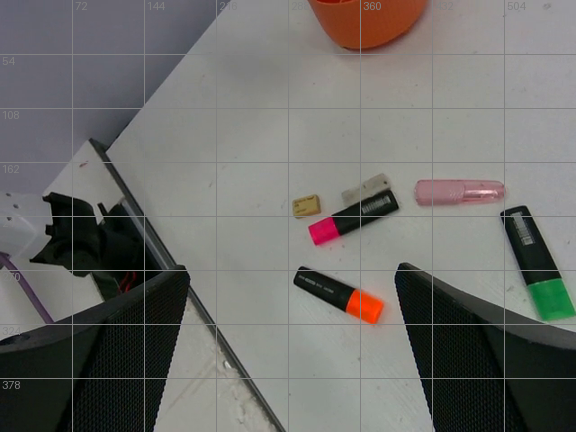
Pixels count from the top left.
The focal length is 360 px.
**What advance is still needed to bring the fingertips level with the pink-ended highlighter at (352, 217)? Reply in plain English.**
Ignoring sideways offset, the pink-ended highlighter at (352, 217) is ahead of the fingertips along the gripper's pointing direction by 17.8 centimetres.

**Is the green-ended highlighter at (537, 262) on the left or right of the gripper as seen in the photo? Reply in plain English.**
For alignment with the green-ended highlighter at (537, 262), the direction of travel is right.

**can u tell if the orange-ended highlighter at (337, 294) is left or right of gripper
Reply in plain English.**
The orange-ended highlighter at (337, 294) is positioned to the gripper's right.

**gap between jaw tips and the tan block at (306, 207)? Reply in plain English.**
From the fingertips, the distance to the tan block at (306, 207) comes to 28.7 centimetres.

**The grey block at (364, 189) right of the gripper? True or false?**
true

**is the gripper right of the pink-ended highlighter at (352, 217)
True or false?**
false

